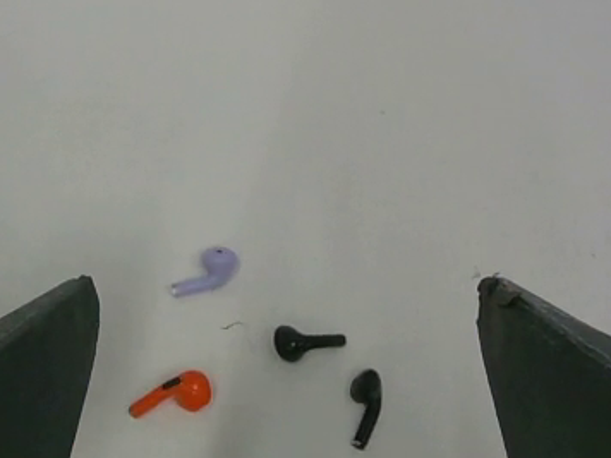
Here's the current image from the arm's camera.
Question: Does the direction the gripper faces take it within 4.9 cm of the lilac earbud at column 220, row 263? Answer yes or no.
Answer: No

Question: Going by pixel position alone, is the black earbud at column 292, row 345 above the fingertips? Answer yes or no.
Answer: No.

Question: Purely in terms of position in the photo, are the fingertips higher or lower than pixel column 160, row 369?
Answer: In the photo, the fingertips appear higher than pixel column 160, row 369.

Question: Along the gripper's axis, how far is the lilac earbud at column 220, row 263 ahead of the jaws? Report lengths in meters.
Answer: The lilac earbud at column 220, row 263 is 0.090 m ahead.

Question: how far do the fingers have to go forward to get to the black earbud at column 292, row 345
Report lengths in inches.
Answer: 2.2 in more.

